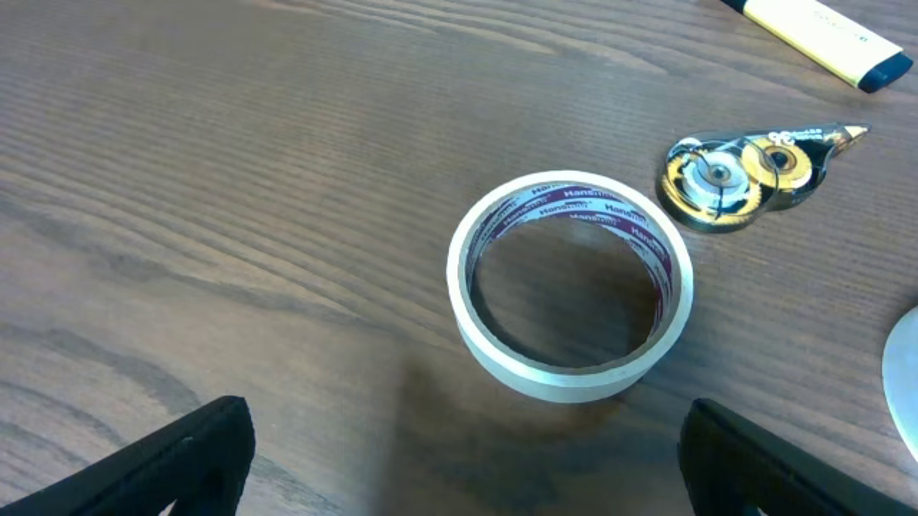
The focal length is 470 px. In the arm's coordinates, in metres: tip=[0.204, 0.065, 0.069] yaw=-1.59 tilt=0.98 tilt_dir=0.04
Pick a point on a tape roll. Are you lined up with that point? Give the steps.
Tape roll: pixel (581, 195)
Spot straight below the gripper: (478, 466)
Gap right in the picture ≈ 0.045 m
Gap up in the picture ≈ 0.103 m
Picture right, in the arm's axes = (cos(yaw), sin(yaw)) = (cos(-1.59), sin(-1.59)) = (-0.019, -1.000)
Picture up, in the arm's axes = (-sin(yaw), cos(yaw)) = (1.000, -0.019)
Move = gap right × picture right + gap up × picture up = 0.045 × (-0.019, -1.000) + 0.103 × (1.000, -0.019) = (0.102, -0.047) m
Target = tip + move = (0.204, 0.065) + (0.102, -0.047) = (0.306, 0.018) m
Distance to move = √(0.102² + (-0.047)²) = 0.112 m
Lined up (within 0.02 m)? 0.112 ≥ 0.02, so no
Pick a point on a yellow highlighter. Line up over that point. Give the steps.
Yellow highlighter: pixel (842, 45)
Spot straight below the gripper: (478, 466)
Gap right in the picture ≈ 0.186 m
Gap up in the picture ≈ 0.194 m
Picture right, in the arm's axes = (cos(yaw), sin(yaw)) = (cos(-1.59), sin(-1.59)) = (-0.019, -1.000)
Picture up, in the arm's axes = (-sin(yaw), cos(yaw)) = (1.000, -0.019)
Move = gap right × picture right + gap up × picture up = 0.186 × (-0.019, -1.000) + 0.194 × (1.000, -0.019) = (0.190, -0.190) m
Target = tip + move = (0.204, 0.065) + (0.190, -0.190) = (0.394, -0.125) m
Distance to move = √(0.190² + (-0.190)²) = 0.269 m
Lined up before moving (within 0.02 m)? 0.269 ≥ 0.02, so no
